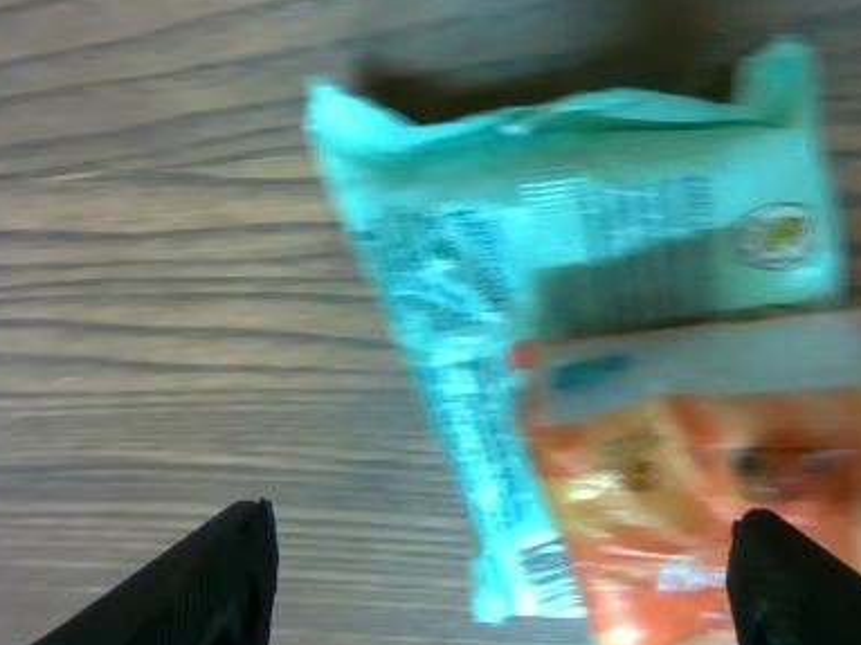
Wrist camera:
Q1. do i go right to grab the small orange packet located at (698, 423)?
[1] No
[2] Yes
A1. 2

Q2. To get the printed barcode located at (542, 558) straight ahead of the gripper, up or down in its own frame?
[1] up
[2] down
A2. 2

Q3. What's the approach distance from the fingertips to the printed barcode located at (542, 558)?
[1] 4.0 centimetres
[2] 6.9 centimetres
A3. 1

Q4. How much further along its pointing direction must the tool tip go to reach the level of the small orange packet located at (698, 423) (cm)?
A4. 1.1 centimetres

